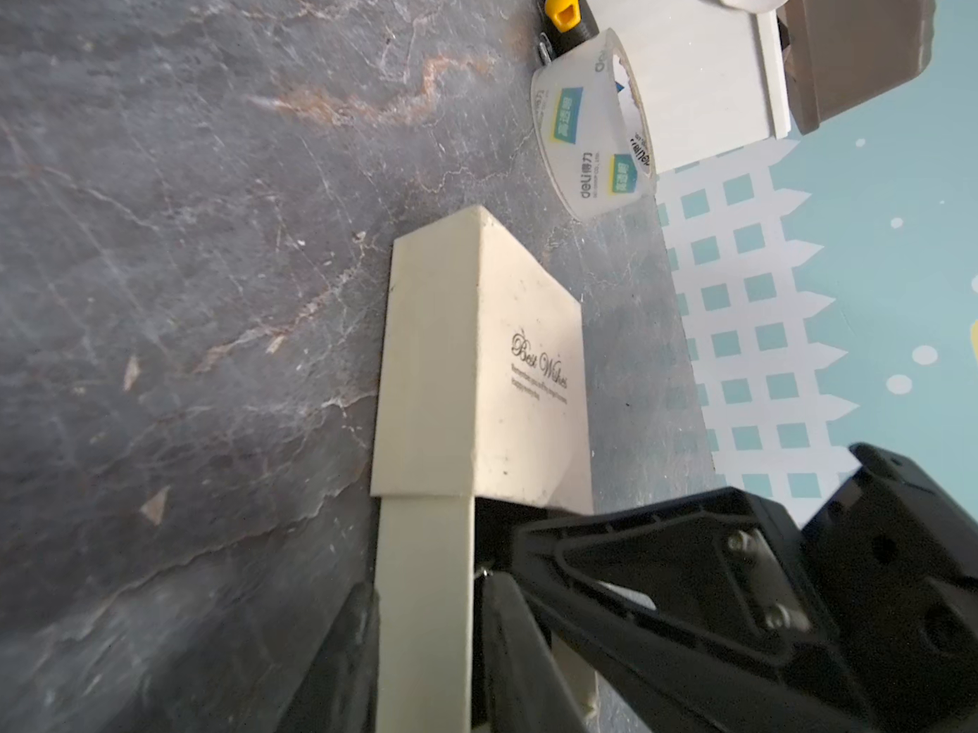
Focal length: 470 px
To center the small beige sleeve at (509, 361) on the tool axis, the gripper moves 24 millimeters right and 20 millimeters up.
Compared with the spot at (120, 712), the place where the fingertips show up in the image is higher.
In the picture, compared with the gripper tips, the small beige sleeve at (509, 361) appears higher.
